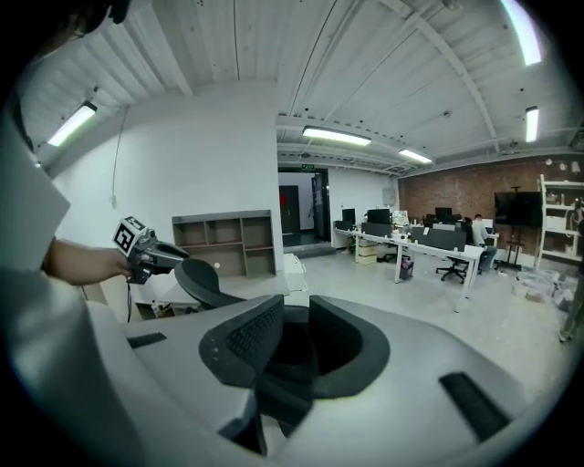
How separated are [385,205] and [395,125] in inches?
129.69

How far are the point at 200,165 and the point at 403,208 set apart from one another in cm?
606.8

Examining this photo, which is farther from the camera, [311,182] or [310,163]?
[311,182]

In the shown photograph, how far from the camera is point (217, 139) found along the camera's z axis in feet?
3.707

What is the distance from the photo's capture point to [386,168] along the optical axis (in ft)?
13.599

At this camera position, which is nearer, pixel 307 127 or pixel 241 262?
pixel 241 262

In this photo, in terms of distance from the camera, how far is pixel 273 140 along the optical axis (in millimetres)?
1244

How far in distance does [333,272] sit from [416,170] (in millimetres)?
4551

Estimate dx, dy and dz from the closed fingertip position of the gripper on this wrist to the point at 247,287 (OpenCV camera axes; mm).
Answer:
(-367, 420, 941)

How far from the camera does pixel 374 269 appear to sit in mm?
2772

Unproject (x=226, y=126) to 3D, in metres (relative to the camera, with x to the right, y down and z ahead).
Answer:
(-0.682, -1.059, 1.132)

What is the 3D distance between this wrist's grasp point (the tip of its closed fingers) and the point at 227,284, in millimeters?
1240

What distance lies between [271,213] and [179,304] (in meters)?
1.055

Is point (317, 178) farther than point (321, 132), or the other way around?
point (317, 178)

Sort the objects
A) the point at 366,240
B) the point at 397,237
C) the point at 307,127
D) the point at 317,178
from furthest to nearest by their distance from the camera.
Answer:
the point at 317,178 > the point at 366,240 > the point at 397,237 > the point at 307,127

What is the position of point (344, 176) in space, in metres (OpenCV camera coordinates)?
(1.774, -1.867, 4.486)

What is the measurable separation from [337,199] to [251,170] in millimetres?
3823

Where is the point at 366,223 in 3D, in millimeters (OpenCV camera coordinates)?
(1620, -133, 2866)

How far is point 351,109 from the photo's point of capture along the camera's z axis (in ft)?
5.785

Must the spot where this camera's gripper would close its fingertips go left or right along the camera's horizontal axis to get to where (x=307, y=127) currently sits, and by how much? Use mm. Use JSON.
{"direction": "right", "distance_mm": 200}

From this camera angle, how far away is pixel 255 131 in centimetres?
120.0

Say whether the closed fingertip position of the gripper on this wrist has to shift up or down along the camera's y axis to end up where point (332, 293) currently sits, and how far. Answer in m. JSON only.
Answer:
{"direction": "down", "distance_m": 0.982}

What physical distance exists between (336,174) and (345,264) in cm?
299.3

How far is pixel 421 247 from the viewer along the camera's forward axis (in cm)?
156.6

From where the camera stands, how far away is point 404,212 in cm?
306.5

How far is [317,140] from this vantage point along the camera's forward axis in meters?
2.818

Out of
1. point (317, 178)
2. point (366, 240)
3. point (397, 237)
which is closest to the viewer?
point (397, 237)
